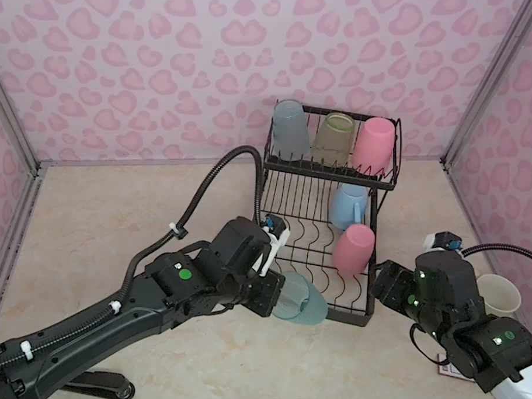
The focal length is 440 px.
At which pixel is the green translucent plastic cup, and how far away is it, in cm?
(330, 150), 93.8 cm
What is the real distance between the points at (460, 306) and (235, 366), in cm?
46.5
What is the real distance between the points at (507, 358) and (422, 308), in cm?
13.4
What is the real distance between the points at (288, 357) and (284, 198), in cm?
39.6
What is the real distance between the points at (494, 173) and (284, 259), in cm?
57.8
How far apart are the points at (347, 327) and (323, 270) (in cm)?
13.2
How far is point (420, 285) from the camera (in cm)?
60.1
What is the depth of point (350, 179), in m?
0.861
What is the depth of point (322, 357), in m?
0.880
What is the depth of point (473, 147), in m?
1.169
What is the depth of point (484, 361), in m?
0.512
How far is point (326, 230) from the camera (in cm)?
106.6
